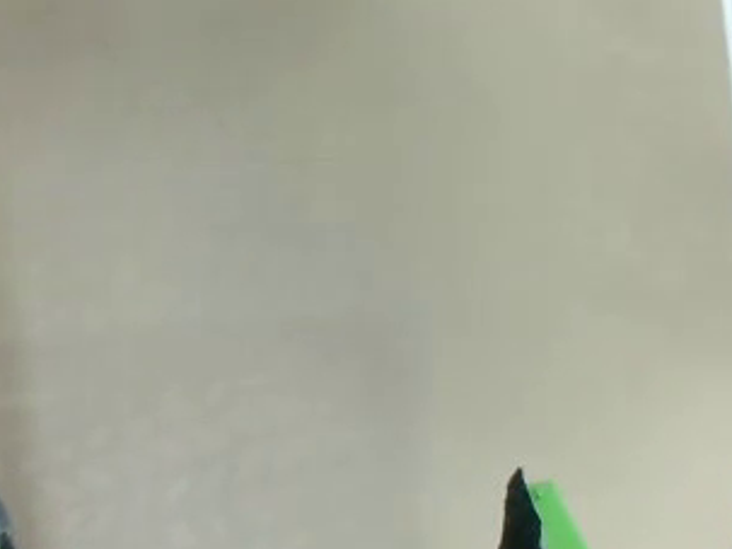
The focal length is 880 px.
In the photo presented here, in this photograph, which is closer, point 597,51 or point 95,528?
point 95,528

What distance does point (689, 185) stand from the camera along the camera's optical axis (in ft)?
1.152

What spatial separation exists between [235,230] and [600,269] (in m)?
0.146

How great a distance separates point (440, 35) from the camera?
327 millimetres

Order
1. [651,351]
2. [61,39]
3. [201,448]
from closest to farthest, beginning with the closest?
[61,39]
[201,448]
[651,351]

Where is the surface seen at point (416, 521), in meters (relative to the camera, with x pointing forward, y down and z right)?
(0.341, 0.098, 0.021)

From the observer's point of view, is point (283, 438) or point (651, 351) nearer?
point (283, 438)

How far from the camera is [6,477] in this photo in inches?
12.22

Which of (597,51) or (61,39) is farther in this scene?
(597,51)

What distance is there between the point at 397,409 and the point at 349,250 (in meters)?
0.064

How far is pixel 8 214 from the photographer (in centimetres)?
30.3

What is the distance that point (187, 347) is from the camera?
0.319m

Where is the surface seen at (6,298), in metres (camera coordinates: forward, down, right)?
(0.306, 0.008, -0.133)

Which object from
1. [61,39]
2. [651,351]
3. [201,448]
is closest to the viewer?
[61,39]

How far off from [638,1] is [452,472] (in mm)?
207

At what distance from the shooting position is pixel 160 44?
0.309 m

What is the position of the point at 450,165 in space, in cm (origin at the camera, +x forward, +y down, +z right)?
(33.2, -4.1, 3.3)

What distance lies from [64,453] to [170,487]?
43mm

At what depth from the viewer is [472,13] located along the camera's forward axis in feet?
1.078

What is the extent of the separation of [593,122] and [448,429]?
0.135 m

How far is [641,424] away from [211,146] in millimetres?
209

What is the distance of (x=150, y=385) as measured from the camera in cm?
31.8

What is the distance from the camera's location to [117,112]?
30.8 cm
